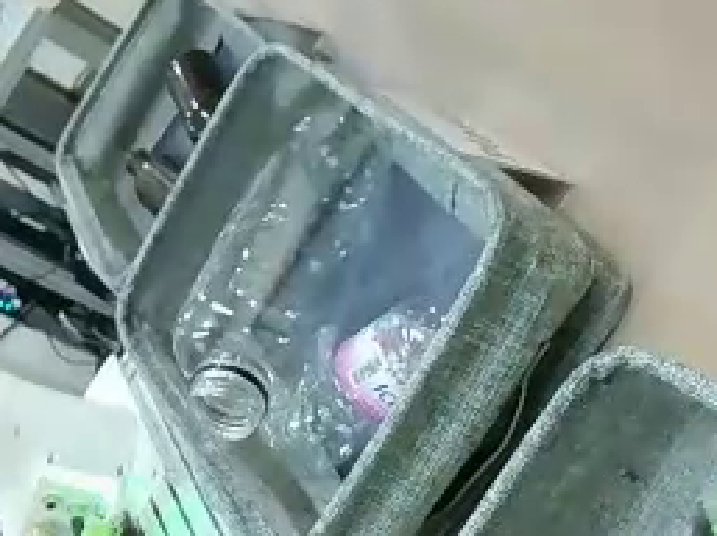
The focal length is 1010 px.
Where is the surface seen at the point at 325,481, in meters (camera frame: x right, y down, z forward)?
(-0.020, 0.122, 0.573)

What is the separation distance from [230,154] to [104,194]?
0.285 meters

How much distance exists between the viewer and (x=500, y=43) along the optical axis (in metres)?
0.635

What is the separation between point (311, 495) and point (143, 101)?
0.502m

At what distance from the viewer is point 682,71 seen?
20.09 inches

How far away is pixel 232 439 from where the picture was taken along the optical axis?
592 mm

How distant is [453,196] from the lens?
1.918 feet

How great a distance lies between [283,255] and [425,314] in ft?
0.498

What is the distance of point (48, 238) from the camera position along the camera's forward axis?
2.472 metres

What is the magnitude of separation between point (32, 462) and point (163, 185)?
29.5cm

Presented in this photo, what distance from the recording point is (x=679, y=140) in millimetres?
494

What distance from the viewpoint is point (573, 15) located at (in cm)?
59.2

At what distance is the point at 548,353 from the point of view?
0.491 meters

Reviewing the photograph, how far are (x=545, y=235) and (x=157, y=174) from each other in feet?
1.674

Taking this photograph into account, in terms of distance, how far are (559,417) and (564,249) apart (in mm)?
110

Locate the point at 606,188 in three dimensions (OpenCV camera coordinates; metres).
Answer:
(0.130, -0.042, 0.518)

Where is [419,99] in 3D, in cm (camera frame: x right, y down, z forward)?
(4.1, -11.3, 67.4)

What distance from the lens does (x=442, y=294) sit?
0.577m
